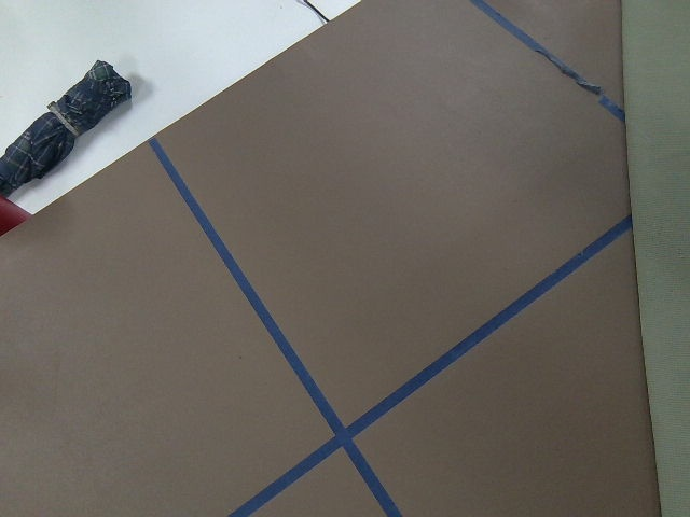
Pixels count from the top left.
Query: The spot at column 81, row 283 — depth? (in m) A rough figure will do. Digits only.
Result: 0.52
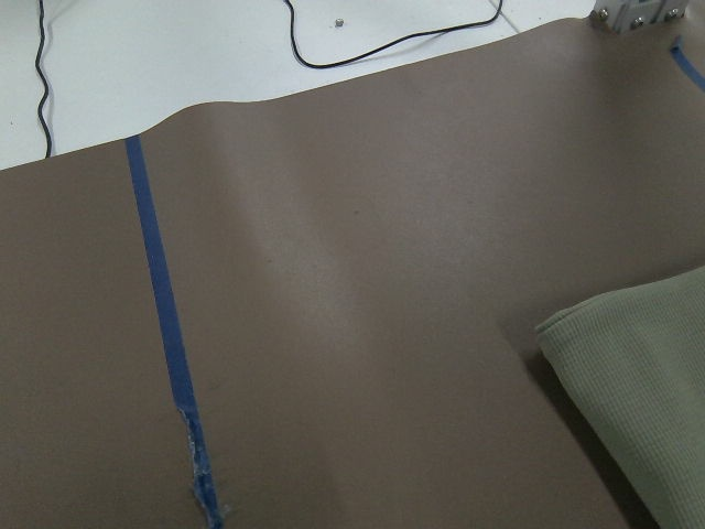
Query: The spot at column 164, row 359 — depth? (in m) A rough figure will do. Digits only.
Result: 0.27
